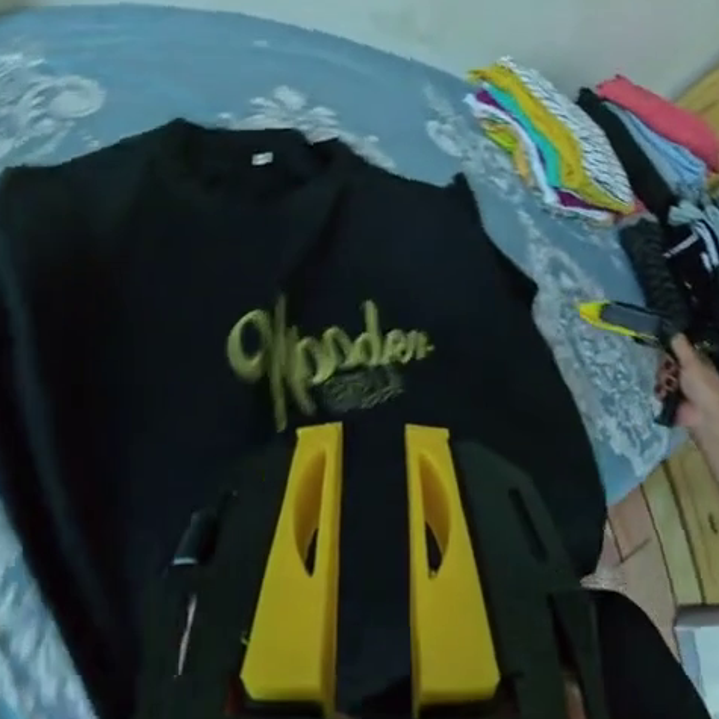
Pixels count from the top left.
- Can you tell how far the point at (270, 362) is from the camera (inches)?
- Roughly 15.4 inches
- From the point at (468, 297), how far is the point at (592, 185) (inches)?
- Roughly 21.7 inches
- Determine whether the point at (400, 242) is positioned at a distance of less than 50 inches from the camera. Reply YES or NO.
- YES
- Would you say the point at (592, 185) lies more than 20 inches from where the camera is? Reply YES or NO.
- YES
- depth check: the point at (704, 642) beyond the point at (468, 297)? Reply YES or NO.
- YES
- Is the point at (235, 215) in front of the point at (441, 203), as seen from the camera? Reply YES or NO.
- YES
